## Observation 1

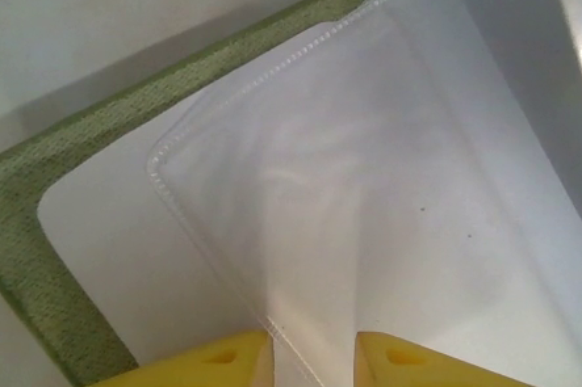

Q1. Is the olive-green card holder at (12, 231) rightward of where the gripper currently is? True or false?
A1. False

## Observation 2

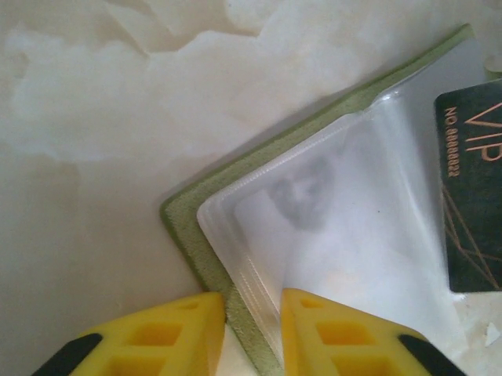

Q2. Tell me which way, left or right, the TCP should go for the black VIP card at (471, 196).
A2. It's right for the black VIP card at (471, 196).

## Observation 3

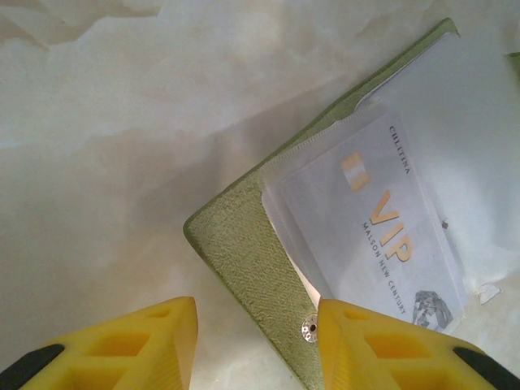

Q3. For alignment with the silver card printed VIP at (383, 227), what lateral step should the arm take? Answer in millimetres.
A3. 46 mm right, more or less.

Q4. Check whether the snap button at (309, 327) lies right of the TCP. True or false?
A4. True

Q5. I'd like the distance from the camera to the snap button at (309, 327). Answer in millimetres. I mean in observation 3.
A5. Somewhere near 117 mm.

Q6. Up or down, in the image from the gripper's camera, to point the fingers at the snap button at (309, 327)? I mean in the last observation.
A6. Down in the wrist-cam view.

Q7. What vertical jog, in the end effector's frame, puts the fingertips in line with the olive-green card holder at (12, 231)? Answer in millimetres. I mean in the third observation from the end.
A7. Should be 29 mm up.

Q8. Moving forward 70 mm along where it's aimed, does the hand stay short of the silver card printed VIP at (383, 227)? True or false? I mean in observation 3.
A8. False

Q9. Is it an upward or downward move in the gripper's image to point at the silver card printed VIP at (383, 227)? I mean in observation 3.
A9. Go up to aim at the silver card printed VIP at (383, 227).

